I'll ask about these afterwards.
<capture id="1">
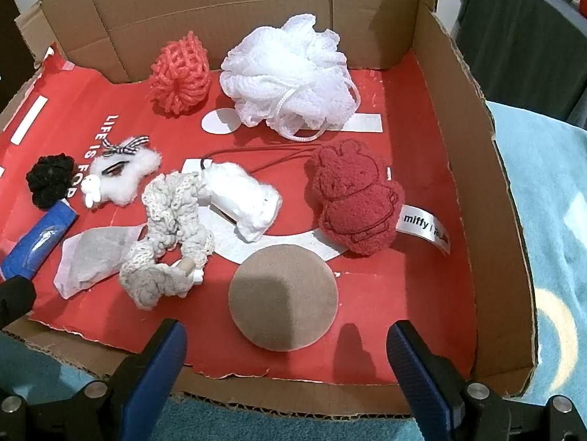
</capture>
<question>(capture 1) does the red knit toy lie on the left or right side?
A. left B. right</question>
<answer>A. left</answer>
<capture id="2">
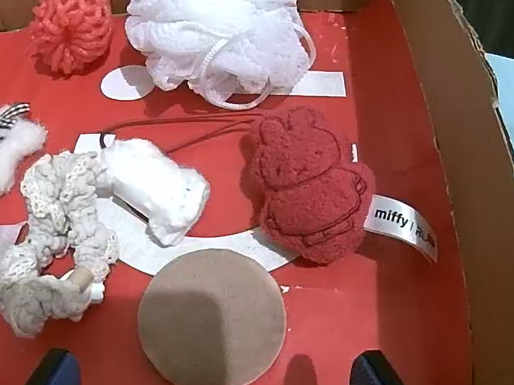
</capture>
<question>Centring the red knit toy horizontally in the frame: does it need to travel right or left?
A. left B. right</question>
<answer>B. right</answer>
